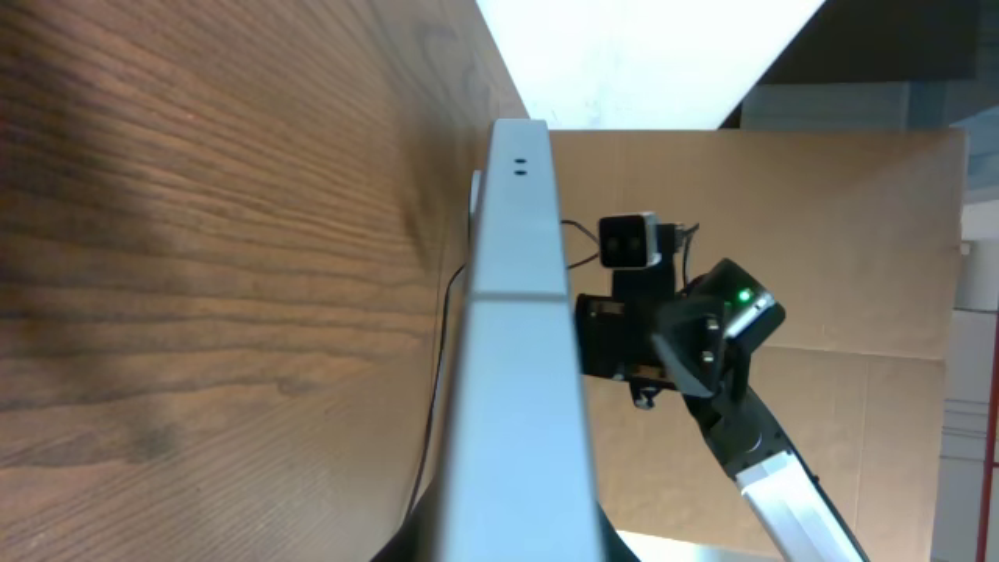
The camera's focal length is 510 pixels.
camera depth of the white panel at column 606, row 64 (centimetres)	67.2
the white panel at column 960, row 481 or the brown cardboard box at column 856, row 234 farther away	white panel
